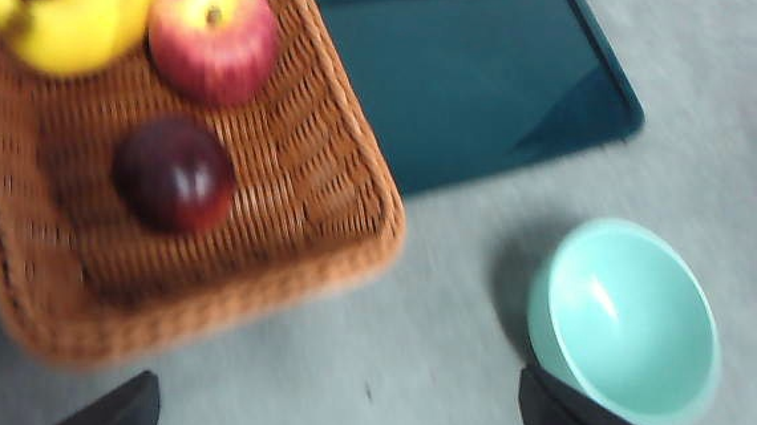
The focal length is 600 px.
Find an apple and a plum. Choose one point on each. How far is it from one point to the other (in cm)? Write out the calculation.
Apple: pixel (214, 31), depth ≈ 31.3 cm
Plum: pixel (174, 174), depth ≈ 28.6 cm
Offset across the image ≈ 7.8 cm
Depth offset = 31.3 − 28.6 = 2.7 cm
Straight-line distance = √(offset across the image² + depth offset²) = √(7.8² + 2.7²) = 8.3 cm
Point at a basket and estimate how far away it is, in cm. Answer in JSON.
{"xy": [345, 205], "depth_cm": 34.2}
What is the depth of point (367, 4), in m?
0.447
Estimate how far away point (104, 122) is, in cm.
34.6
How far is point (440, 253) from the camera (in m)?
0.398
